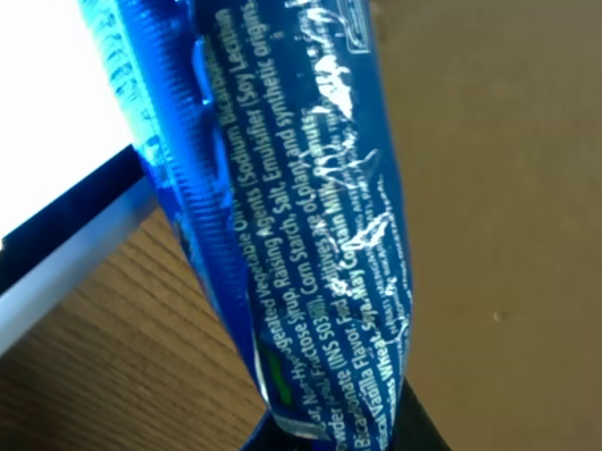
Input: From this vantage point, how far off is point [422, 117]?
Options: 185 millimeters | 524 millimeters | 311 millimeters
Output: 185 millimeters
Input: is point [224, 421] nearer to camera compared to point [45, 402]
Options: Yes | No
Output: No
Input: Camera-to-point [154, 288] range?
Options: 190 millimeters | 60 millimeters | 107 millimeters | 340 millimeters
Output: 190 millimeters
